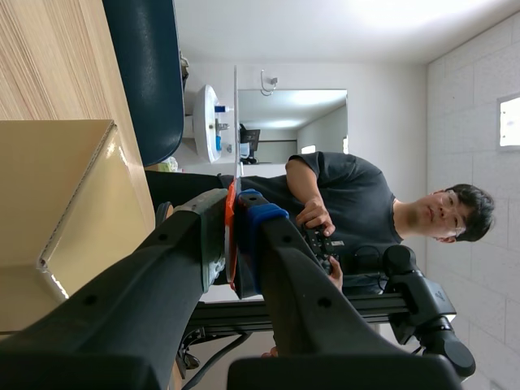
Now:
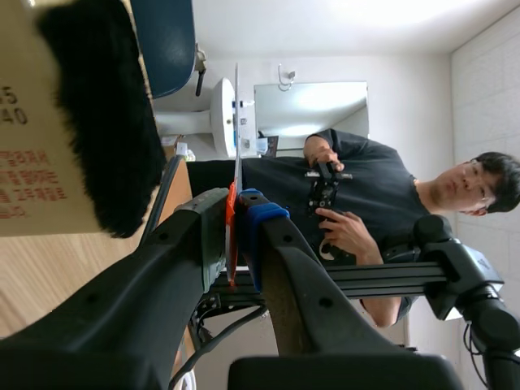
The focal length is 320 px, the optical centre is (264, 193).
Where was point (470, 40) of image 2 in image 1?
[446, 54]
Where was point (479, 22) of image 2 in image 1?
[454, 39]
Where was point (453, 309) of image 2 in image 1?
[412, 337]
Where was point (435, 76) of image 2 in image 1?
[413, 86]
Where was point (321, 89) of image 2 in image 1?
[303, 95]
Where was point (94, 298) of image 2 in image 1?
on the gripper
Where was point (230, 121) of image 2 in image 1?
[212, 126]
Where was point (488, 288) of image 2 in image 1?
[442, 319]
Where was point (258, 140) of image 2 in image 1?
[240, 145]
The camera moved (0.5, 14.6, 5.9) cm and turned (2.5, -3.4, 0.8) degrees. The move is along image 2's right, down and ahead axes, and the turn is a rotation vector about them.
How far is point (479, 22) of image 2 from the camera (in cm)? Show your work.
Same point in image 1: (454, 39)
Lens distortion: small
Without the rotation = (454, 39) rotated by (-2.5, 3.4, -0.8) degrees = (474, 48)
Parallax in y = 48 - 22 = 26 px
Pixels from centre = 48 - 193 = -145 px
Depth = (focal length × move down - pixels from centre × move ahead) / parallax = (320 × 14.6 - (-145) × 5.9) / 26 = (4672 - (-855.5)) / 26 = 5527.5 / 26 = 212.6 cm
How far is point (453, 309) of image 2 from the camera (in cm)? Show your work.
Same point in image 1: (412, 337)
Lens distortion: small
Without the rotation = (412, 337) rotated by (-2.5, 3.4, -0.8) degrees = (441, 357)
Parallax in y = 357 - 309 = 48 px
Pixels from centre = 357 - 193 = 164 px
Depth = (focal length × move down - pixels from centre × move ahead) / parallax = (320 × 14.6 - 164 × 5.9) / 48 = (4672 - 967.6) / 48 = 3704.4 / 48 = 77.2 cm
